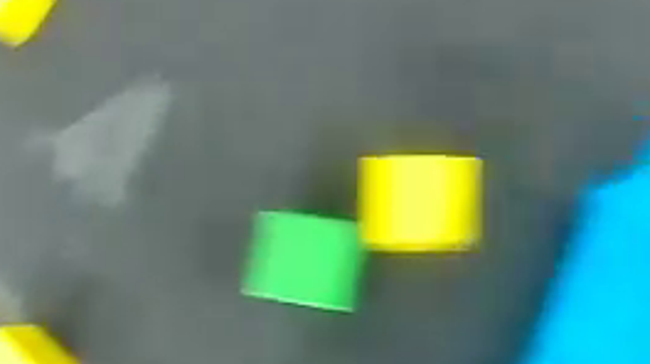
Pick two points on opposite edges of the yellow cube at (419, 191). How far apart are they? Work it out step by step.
Physical span ≈ 3.3 cm
Edges: (419, 153), (419, 252)
Span in pixels = 252 - 153 = 99 px
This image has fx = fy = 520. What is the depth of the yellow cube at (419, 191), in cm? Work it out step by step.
Depth = focal length · physical span / span in pixels = 520 · 3.3 / 99 = 17.3 cm
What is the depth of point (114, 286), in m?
0.193
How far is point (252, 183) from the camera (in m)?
0.199
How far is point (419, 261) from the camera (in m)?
0.200
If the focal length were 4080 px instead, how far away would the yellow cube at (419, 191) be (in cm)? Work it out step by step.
Depth = focal length · physical span / span in pixels = 4080 · 3.3 / 99 = 136.0 cm
